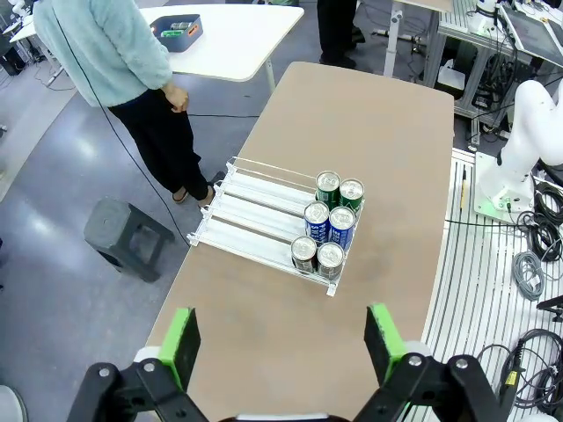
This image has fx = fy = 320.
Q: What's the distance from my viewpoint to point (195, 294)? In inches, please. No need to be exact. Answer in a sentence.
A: It's roughly 29 inches from the lens.
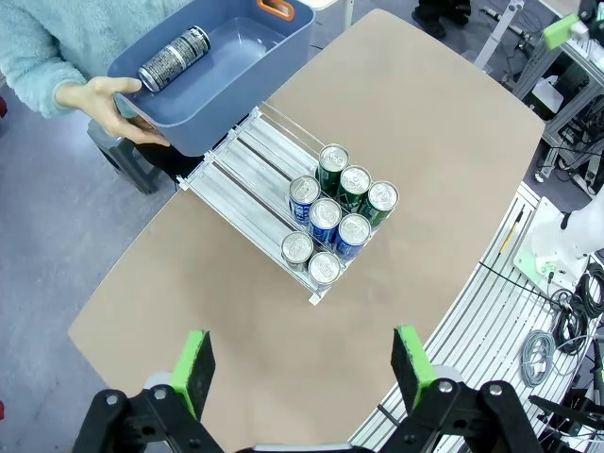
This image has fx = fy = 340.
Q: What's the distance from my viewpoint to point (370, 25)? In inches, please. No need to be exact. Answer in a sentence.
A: It's roughly 32 inches from the lens.
